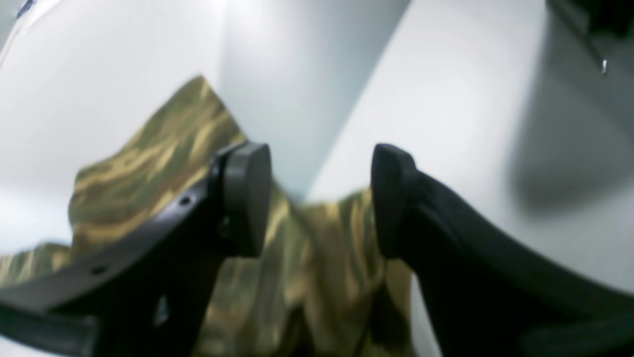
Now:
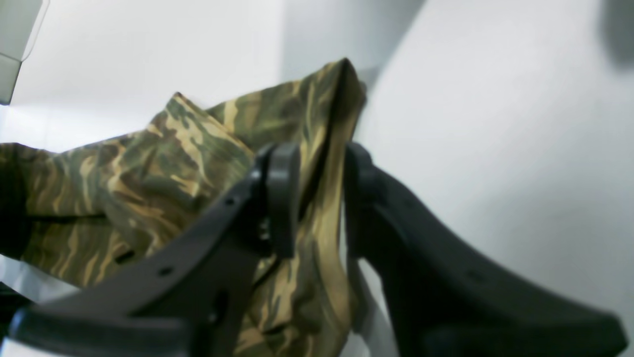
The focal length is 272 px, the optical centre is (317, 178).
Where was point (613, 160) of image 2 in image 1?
hidden
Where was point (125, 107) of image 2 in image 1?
[49, 203]
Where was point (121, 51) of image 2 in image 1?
[54, 139]
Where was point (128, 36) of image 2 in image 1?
[64, 124]
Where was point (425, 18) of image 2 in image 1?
[352, 142]
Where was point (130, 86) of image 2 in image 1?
[57, 179]
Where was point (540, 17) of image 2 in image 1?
[457, 153]
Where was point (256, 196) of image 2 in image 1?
on the gripper
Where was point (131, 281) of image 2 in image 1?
on the gripper
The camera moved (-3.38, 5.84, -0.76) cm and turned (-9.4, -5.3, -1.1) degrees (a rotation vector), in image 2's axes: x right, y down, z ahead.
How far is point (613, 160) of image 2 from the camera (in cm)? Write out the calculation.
Match in image 1: hidden, so can't triangulate
Depth by eye ≈ 13.9 cm
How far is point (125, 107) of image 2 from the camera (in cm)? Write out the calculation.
Match in image 1: (49, 203)
Lens distortion: small
With the camera's turn undone = (49, 203) rotated by (9.4, 5.3, 1.1) degrees = (95, 154)
Disparity in y = 154 - 107 = 47 px
Pixels from centre = 154 - 178 = -24 px
Depth = (focal length · move down - pixels from centre · move ahead) / disparity = (272 · 5.84 - (-24) · (-0.76)) / 47 = (1588.48 - 18.24) / 47 = 1570.24 / 47 = 33.4 cm
